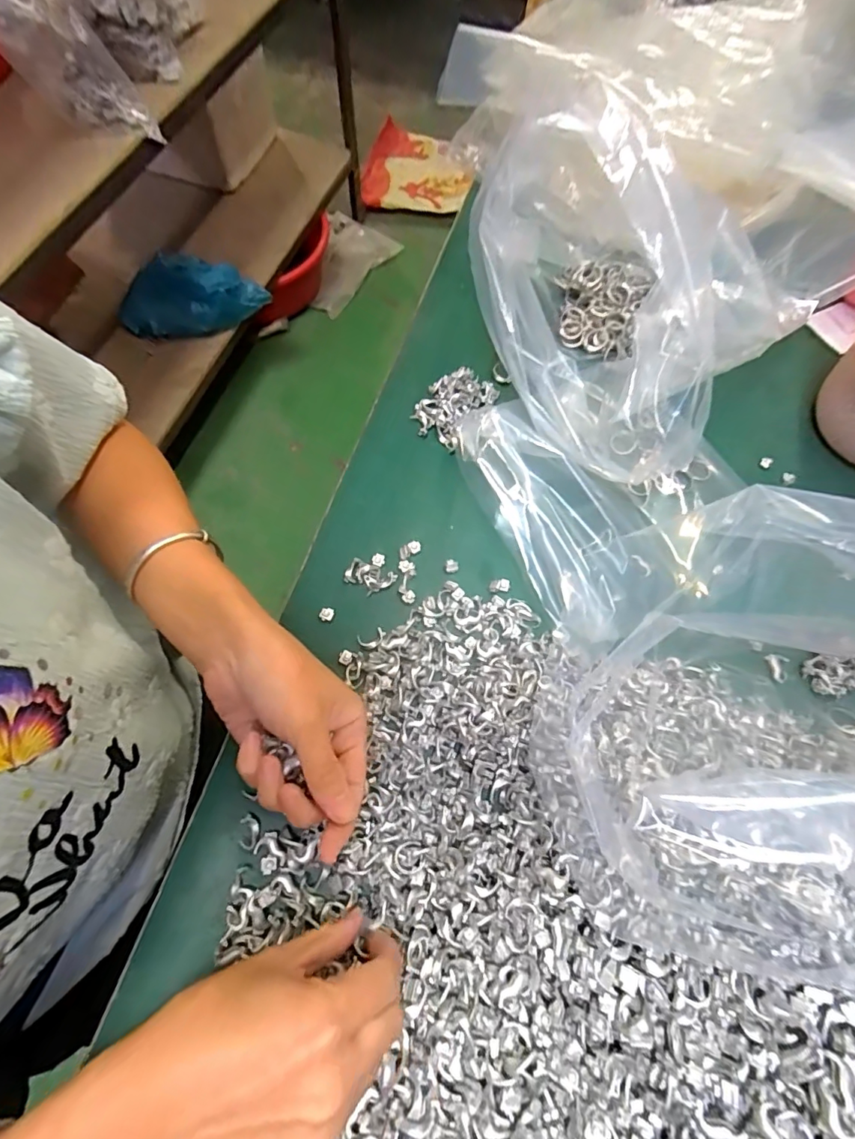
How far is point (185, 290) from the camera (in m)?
1.005
